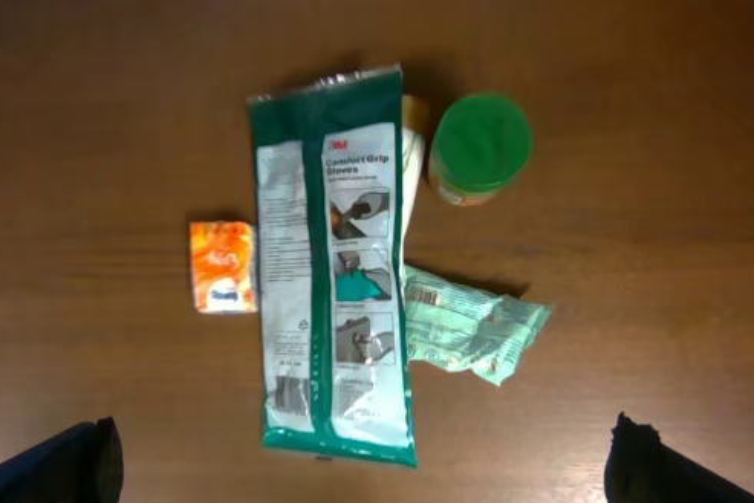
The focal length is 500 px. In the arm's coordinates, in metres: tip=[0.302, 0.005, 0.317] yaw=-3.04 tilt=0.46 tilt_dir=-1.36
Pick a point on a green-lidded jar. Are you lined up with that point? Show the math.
Green-lidded jar: at (484, 136)
Spot straight below the gripper: (374, 332)
Gap right in the image ≈ 0.076 m
Gap up in the image ≈ 0.137 m
Image right, in the arm's axes = (cos(yaw), sin(yaw)) = (cos(-3.04), sin(-3.04)) = (-0.995, -0.101)
Image up, in the arm's axes = (-sin(yaw), cos(yaw)) = (0.101, -0.995)
Move = gap right · image right + gap up · image up = 0.076 · (-0.995, -0.101) + 0.137 · (0.101, -0.995) = (-0.062, -0.144) m
Target = tip + move = (0.302, 0.005) + (-0.062, -0.144) = (0.240, -0.139) m
Length of the move = √((-0.062)² + (-0.144)²) = 0.157 m
Lined up (within 0.02 m)? 0.157 ≥ 0.02, so no
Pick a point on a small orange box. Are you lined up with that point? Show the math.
Small orange box: at (222, 239)
Spot straight below the gripper: (374, 332)
Gap right in the image ≈ -0.126 m
Gap up in the image ≈ 0.072 m
Image right, in the arm's axes = (cos(yaw), sin(yaw)) = (cos(-3.04), sin(-3.04)) = (-0.995, -0.101)
Image up, in the arm's axes = (-sin(yaw), cos(yaw)) = (0.101, -0.995)
Move = gap right · image right + gap up · image up = -0.126 · (-0.995, -0.101) + 0.072 · (0.101, -0.995) = (0.133, -0.059) m
Target = tip + move = (0.302, 0.005) + (0.133, -0.059) = (0.435, -0.054) m
Length of the move = √(0.133² + (-0.059)²) = 0.145 m
Lined up (within 0.02 m)? 0.145 ≥ 0.02, so no
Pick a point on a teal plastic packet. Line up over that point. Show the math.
Teal plastic packet: at (323, 127)
Spot straight below the gripper: (374, 332)
Gap right in the image ≈ -0.041 m
Gap up in the image ≈ 0.161 m
Image right, in the arm's axes = (cos(yaw), sin(yaw)) = (cos(-3.04), sin(-3.04)) = (-0.995, -0.101)
Image up, in the arm's axes = (-sin(yaw), cos(yaw)) = (0.101, -0.995)
Move = gap right · image right + gap up · image up = -0.041 · (-0.995, -0.101) + 0.161 · (0.101, -0.995) = (0.057, -0.156) m
Target = tip + move = (0.302, 0.005) + (0.057, -0.156) = (0.359, -0.151) m
Length of the move = √(0.057² + (-0.156)²) = 0.166 m
Lined up before moving (within 0.02 m)? 0.166 ≥ 0.02, so no
